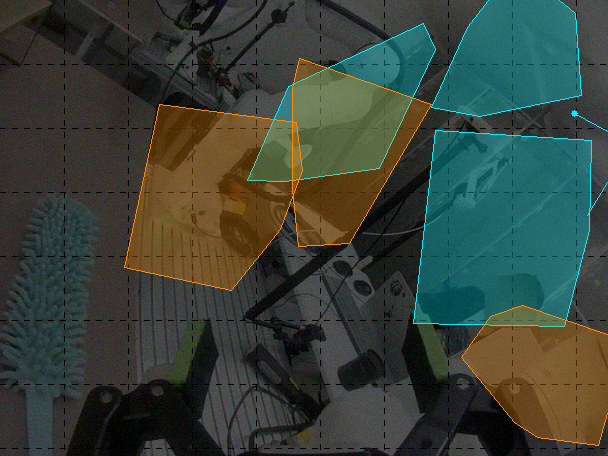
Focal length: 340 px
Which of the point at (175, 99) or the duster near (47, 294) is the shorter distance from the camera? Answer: That's the duster near (47, 294).
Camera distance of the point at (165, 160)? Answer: Depth: 2.03 meters.
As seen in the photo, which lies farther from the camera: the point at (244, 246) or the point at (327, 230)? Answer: The point at (327, 230) lies farther out.
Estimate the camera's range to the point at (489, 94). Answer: I'd estimate 3.24 meters.
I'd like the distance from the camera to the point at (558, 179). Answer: The camera is 2.46 meters from the point at (558, 179).
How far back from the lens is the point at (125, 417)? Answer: Somewhere near 0.08 meters.
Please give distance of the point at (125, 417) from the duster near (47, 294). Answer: 0.39 meters
